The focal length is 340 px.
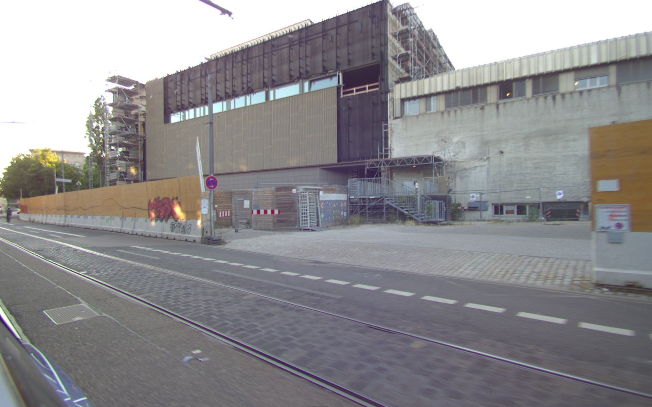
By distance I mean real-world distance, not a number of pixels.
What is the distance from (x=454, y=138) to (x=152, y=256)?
78.1ft

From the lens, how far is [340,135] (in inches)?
1283

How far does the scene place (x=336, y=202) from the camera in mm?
21607

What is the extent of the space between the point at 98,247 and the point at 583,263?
16283 mm

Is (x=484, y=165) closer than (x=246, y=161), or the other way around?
(x=484, y=165)

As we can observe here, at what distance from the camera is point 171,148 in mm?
46253

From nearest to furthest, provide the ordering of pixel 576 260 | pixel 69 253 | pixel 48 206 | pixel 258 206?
pixel 576 260 < pixel 69 253 < pixel 258 206 < pixel 48 206

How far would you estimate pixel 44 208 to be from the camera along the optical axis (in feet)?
120

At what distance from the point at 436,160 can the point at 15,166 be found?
8024 centimetres

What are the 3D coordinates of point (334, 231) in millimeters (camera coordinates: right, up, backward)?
(725, -1530, -18181)

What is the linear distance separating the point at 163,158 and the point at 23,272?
138 ft

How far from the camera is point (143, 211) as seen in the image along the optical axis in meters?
19.4

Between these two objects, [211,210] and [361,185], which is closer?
[211,210]

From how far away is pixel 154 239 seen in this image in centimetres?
1812

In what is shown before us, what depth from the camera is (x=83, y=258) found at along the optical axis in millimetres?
10541

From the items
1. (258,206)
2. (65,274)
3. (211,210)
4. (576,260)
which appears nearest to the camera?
(65,274)

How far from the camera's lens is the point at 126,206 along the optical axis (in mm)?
21279

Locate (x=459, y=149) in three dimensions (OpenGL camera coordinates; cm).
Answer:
(1101, 410, -2692)

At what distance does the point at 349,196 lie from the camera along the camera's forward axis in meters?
22.8

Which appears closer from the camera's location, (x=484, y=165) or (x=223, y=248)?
(x=223, y=248)

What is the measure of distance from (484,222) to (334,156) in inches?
609

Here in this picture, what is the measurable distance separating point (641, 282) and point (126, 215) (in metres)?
23.5

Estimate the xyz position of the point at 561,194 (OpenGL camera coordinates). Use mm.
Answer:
(13734, 415, -19334)
